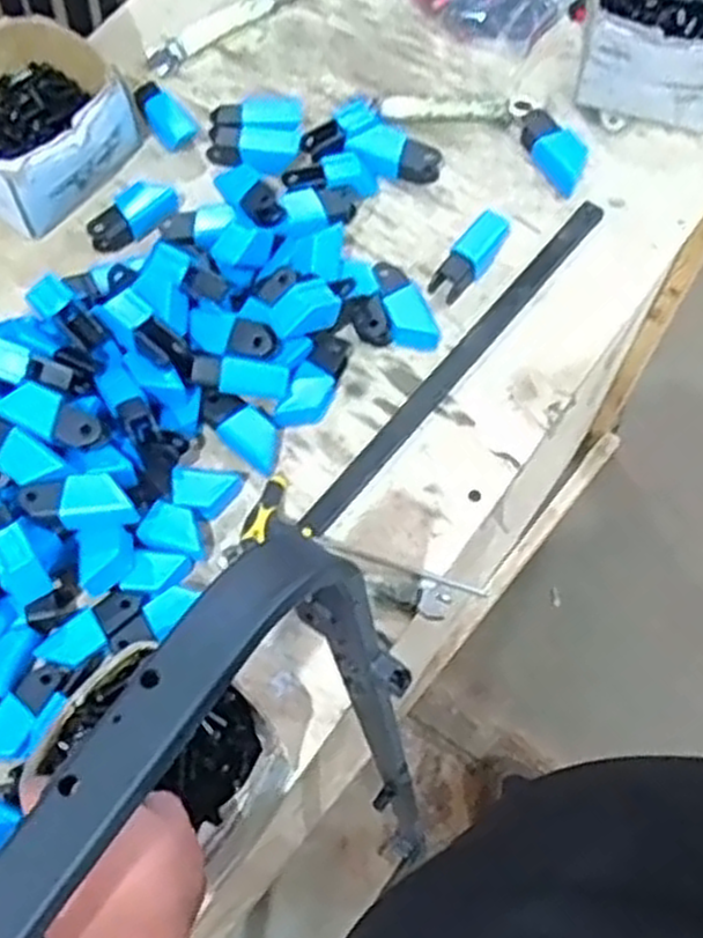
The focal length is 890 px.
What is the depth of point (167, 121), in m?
0.818
